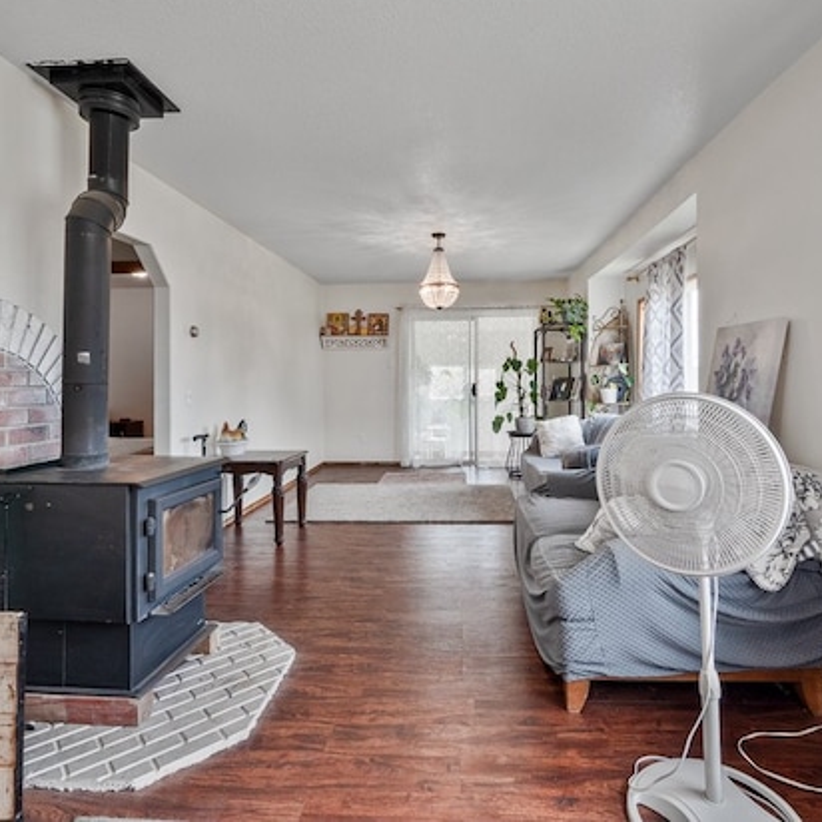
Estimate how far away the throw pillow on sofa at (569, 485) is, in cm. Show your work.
Edges: (533, 490), (596, 490)
Actual span ≈ 38.1 cm
Apparent span = 596 - 533 = 63 px
Focal length ≈ 560 px
Depth = focal length × actual span / apparent span = 560 × 38.1 / 63 = 338.7 cm
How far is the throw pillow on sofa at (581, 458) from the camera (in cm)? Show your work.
Edges: (561, 457), (598, 457)
Actual span ≈ 25.5 cm
Apparent span = 598 - 561 = 37 px
Depth = focal length × actual span / apparent span = 560 × 25.5 / 37 = 385.9 cm
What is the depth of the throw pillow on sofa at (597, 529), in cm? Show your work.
Edges: (604, 511), (576, 547)
Actual span ≈ 17.0 cm
Apparent span = √((604 - 576)² + (547 - 511)²) = 46 px
Depth = focal length × actual span / apparent span = 560 × 17.0 / 46 = 207.0 cm
